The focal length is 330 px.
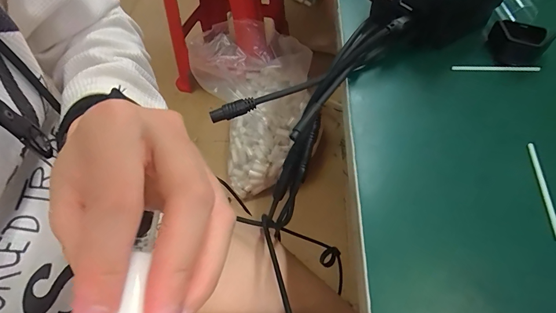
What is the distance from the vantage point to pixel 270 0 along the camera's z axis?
1.232m

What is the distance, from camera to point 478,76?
0.240 metres

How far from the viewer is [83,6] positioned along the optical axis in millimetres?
252

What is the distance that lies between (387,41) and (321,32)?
1.321 metres

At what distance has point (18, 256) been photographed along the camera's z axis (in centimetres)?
22.9

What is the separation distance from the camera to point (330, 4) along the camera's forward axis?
937 millimetres

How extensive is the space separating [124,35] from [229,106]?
0.132 metres

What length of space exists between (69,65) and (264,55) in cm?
77.4

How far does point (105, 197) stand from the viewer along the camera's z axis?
4.07 inches

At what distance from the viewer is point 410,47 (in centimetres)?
23.6

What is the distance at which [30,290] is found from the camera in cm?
22.5

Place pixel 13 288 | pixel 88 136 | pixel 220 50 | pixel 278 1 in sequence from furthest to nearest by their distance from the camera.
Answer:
pixel 278 1, pixel 220 50, pixel 13 288, pixel 88 136

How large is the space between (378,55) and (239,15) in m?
0.807

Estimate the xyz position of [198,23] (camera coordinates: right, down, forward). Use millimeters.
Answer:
(-325, -543, 1336)

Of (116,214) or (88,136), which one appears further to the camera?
(88,136)

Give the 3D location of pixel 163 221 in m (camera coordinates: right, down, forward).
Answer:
(-0.040, 0.023, 0.114)

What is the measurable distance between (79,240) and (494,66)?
0.268 metres

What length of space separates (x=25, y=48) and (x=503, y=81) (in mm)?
330

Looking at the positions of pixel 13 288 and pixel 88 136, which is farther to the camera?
pixel 13 288

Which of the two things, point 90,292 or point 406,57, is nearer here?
point 90,292

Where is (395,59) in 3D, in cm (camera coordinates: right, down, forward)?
(8.6, -7.1, 24.0)

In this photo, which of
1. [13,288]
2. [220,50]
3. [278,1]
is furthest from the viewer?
[278,1]

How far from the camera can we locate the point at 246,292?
0.334 meters
